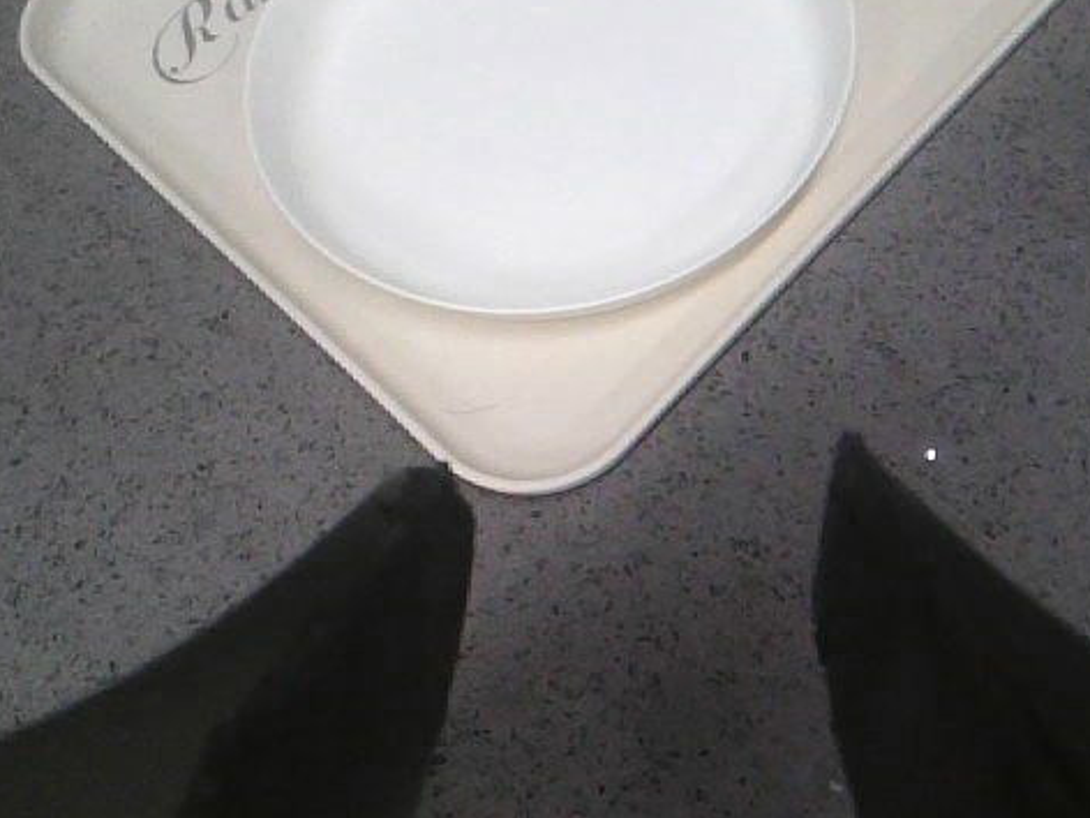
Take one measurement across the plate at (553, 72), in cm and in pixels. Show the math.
Real size ≈ 18.4 cm
Edges: (248, 71), (850, 71)
Apparent size = 850 − 248 = 602 px
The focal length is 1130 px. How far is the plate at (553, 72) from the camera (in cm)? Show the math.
Distance = focal length × real size / apparent size = 1130 × 18.4 / 602 = 34.5 cm
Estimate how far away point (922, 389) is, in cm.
29.8
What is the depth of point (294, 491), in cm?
30.2
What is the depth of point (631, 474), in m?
0.294
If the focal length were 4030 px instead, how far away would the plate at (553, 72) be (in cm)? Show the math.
Distance = focal length × real size / apparent size = 4030 × 18.4 / 602 = 123.2 cm
